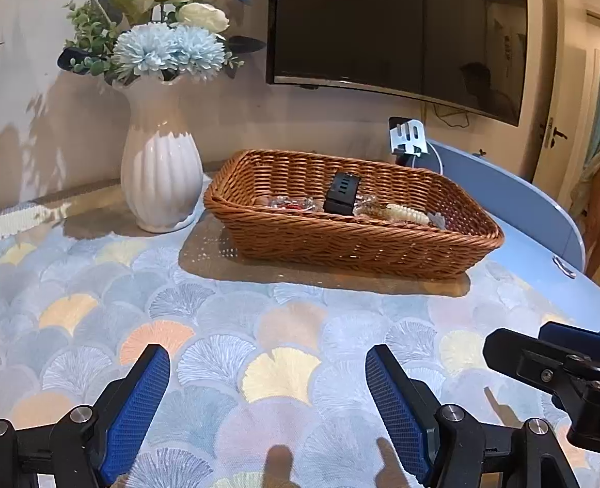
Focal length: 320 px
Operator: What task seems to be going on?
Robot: A gripper seems to be reaching toward the items on the table, perhaps to pick something up.
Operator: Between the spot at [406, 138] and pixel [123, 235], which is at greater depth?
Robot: The spot at [406, 138]
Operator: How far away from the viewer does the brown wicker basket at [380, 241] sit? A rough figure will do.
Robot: About 267 mm
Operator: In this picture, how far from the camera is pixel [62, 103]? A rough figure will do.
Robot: About 293 mm
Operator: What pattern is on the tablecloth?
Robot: overlapping fan or scallop shapes
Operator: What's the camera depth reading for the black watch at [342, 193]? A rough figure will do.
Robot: About 277 mm
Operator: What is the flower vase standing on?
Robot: a cloth-covered table
